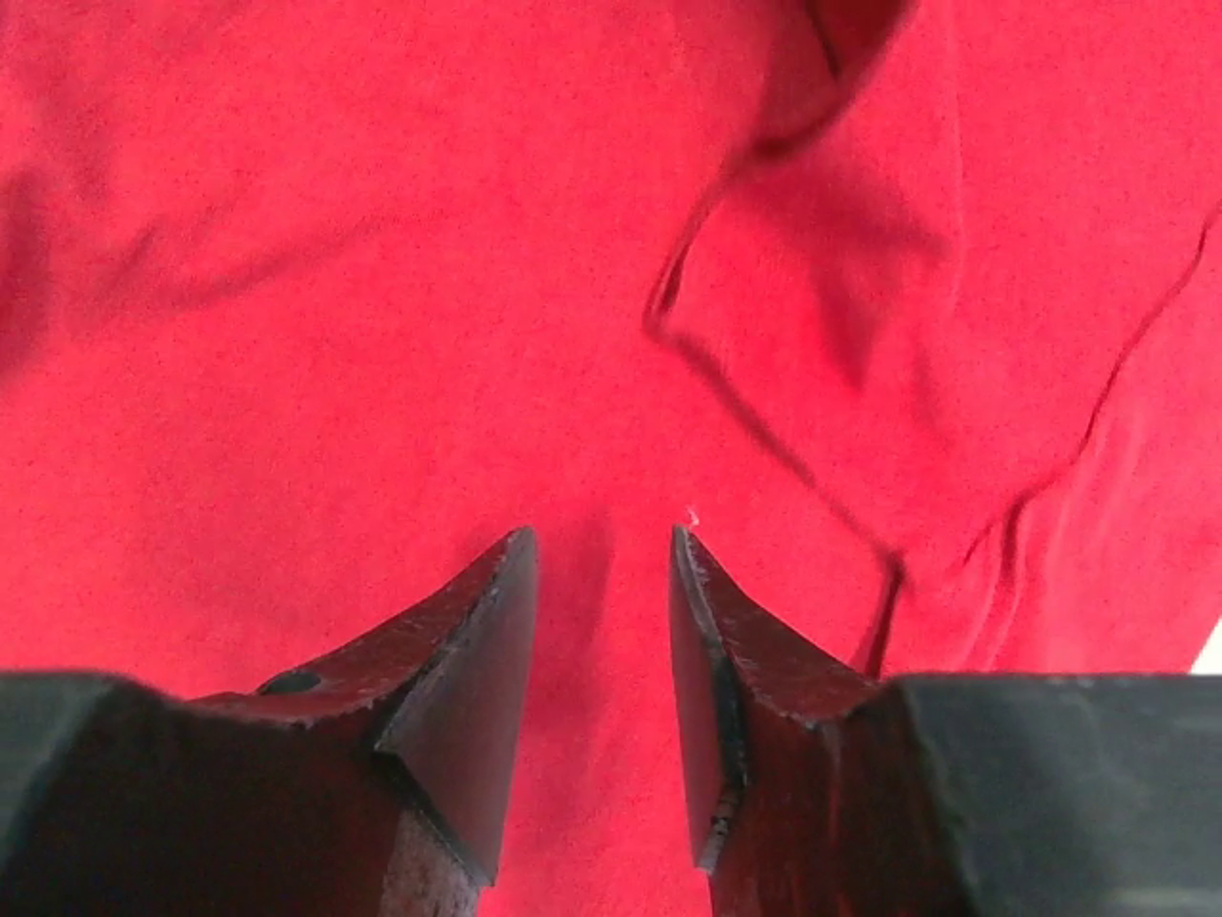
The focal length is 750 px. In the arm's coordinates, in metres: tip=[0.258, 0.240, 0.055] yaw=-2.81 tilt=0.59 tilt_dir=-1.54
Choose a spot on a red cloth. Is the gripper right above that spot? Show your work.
Red cloth: pixel (333, 253)
Going straight down, the gripper lands at: (576, 481)
Gap right in the picture ≈ -0.051 m
Gap up in the picture ≈ 0.056 m
Picture right, in the arm's axes = (cos(yaw), sin(yaw)) = (cos(-2.81), sin(-2.81)) = (-0.946, -0.326)
Picture up, in the arm's axes = (-sin(yaw), cos(yaw)) = (0.326, -0.946)
Move = gap right × picture right + gap up × picture up = -0.051 × (-0.946, -0.326) + 0.056 × (0.326, -0.946) = (0.067, -0.036) m
Goal = tip + move = (0.258, 0.240) + (0.067, -0.036) = (0.325, 0.204) m
Distance to move = √(0.067² + (-0.036)²) = 0.076 m
Lined up (within 0.02 m)? 0.076 ≥ 0.02, so no
